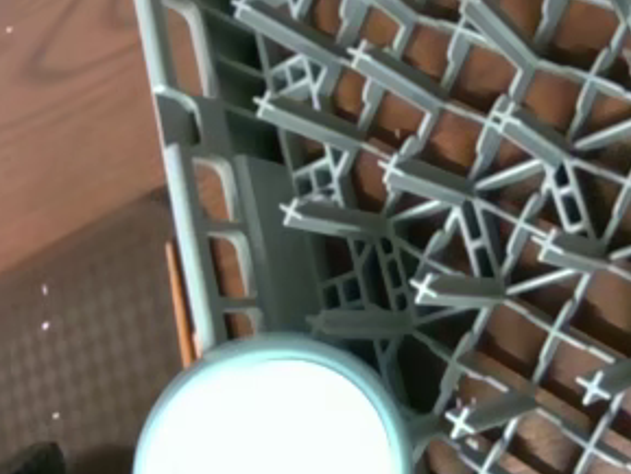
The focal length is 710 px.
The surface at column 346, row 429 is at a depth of 27.5cm.
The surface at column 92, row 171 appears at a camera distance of 53.8cm.
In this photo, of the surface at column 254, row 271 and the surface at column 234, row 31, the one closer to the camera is the surface at column 254, row 271.
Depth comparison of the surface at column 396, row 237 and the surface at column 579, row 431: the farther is the surface at column 396, row 237.
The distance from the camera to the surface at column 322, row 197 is 40.1cm.
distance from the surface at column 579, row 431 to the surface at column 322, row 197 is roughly 18.5cm
